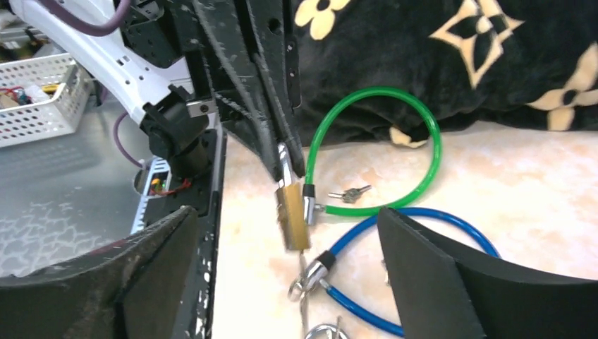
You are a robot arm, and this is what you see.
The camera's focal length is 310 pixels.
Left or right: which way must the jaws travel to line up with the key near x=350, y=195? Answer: right
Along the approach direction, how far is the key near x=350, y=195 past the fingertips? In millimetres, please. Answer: around 193 mm
